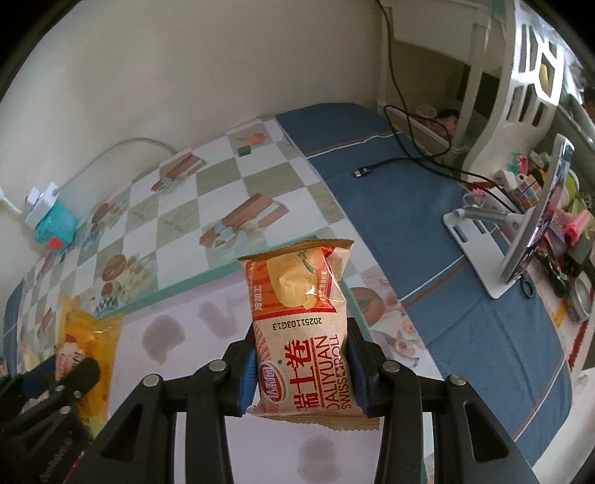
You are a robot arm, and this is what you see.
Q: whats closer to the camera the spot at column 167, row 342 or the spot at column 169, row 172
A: spot at column 167, row 342
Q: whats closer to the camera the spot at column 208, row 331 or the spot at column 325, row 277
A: spot at column 325, row 277
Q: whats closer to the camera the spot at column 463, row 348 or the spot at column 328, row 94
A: spot at column 463, row 348
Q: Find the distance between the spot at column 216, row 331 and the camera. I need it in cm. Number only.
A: 19.0
